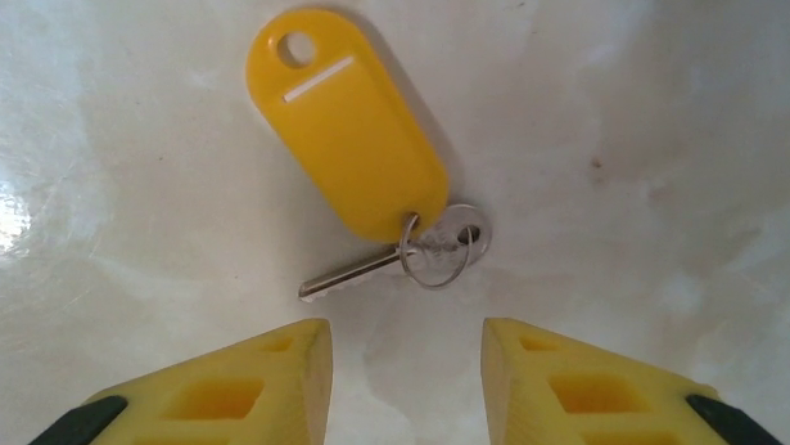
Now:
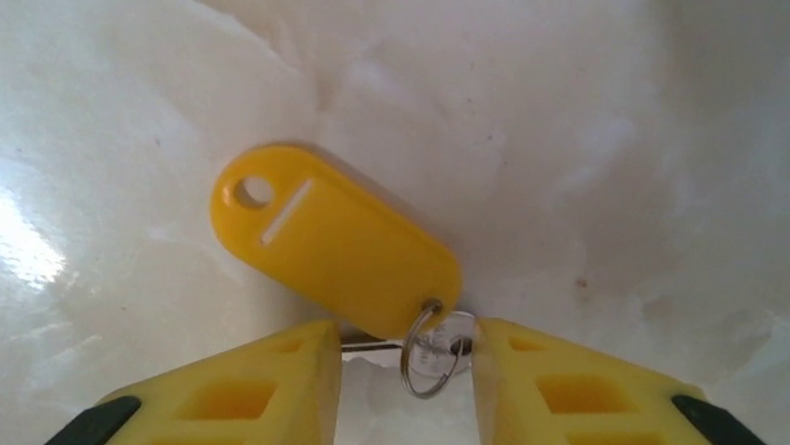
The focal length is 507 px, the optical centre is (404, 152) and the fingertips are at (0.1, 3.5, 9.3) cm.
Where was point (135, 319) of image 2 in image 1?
[171, 171]
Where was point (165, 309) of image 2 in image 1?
[199, 162]
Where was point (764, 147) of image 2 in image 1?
[771, 38]
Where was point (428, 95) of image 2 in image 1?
out of view
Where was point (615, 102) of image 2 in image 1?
out of view
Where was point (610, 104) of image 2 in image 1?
out of view
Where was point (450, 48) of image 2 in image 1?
out of view
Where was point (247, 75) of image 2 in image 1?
out of view
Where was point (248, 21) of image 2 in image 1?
out of view
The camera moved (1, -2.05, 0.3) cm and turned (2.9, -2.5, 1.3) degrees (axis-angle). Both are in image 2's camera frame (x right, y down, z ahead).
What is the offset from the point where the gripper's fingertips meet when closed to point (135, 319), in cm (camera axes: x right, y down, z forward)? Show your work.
Match in image 1: (171, 171)
Lens distortion: small
With the camera's turn undone = (171, 171) rotated by (-2.9, 2.5, -1.3) degrees = (197, 201)
Shift in y = 201 - 319 = -118 px
Pixels from centre = 201 - 152 = 49 px
Depth = (focal length * move down - pixels from centre * move ahead) / shift = (507 * (-2.05) - 49 * 0.3) / (-118) = (-1039.35 - 14.7) / (-118) = -1054.05 / (-118) = 8.9 cm
Right of the camera = (x - centre x) * depth / focal length = (135 - 404) * 8.9 / 507 = -4.7 cm
Down from the camera = (y - centre y) * depth / focal length = (319 - 152) * 8.9 / 507 = 2.9 cm
Offset = (right, down, depth) - fingertips = (-4.7, 2.9, 8.9) - (0.1, 3.5, 9.3) = (-4.8, -0.6, -0.4) cm
Between the fingers? maybe
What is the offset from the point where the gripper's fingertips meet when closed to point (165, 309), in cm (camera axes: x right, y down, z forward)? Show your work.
Match in image 1: (199, 162)
Lens distortion: small
With the camera's turn undone = (199, 162) rotated by (-2.9, 2.5, -1.3) degrees = (224, 192)
Shift in y = 192 - 309 = -117 px
Pixels from centre = 192 - 152 = 40 px
Depth = (focal length * move down - pixels from centre * move ahead) / shift = (507 * (-2.05) - 40 * 0.3) / (-117) = (-1039.35 - 12) / (-117) = -1051.35 / (-117) = 9.0 cm
Right of the camera = (x - centre x) * depth / focal length = (165 - 404) * 9.0 / 507 = -4.2 cm
Down from the camera = (y - centre y) * depth / focal length = (309 - 152) * 9.0 / 507 = 2.8 cm
Offset = (right, down, depth) - fingertips = (-4.2, 2.8, 9.0) - (0.1, 3.5, 9.3) = (-4.3, -0.7, -0.3) cm
Between the fingers? maybe
